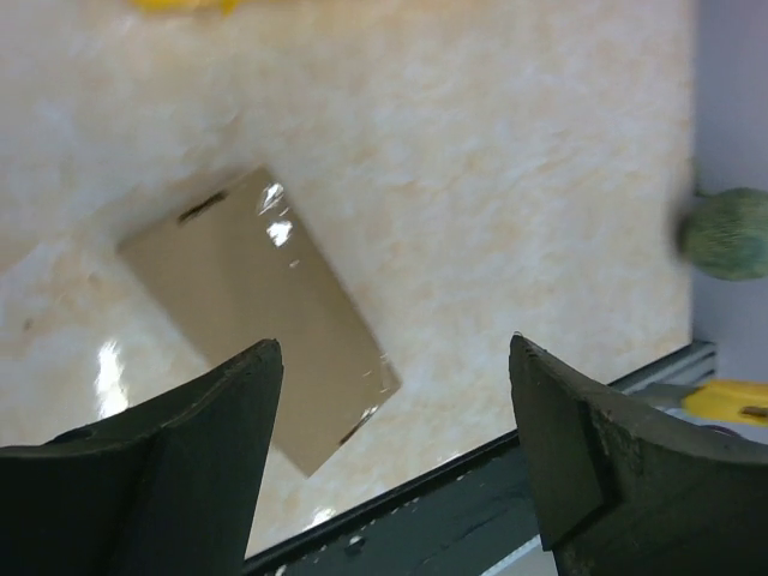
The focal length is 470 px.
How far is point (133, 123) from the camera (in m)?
0.278
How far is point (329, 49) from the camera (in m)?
0.342
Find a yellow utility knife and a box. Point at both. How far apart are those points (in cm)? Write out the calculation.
Yellow utility knife: at (726, 401), depth ≈ 17.2 cm
Box: at (235, 269), depth ≈ 26.8 cm
Difference across the image ≈ 22.0 cm
Depth difference = 26.8 - 17.2 = 9.6 cm
Total distance = √(difference across the image² + depth difference²) = √(22.0² + 9.6²) = 24.0 cm
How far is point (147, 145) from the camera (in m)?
0.283
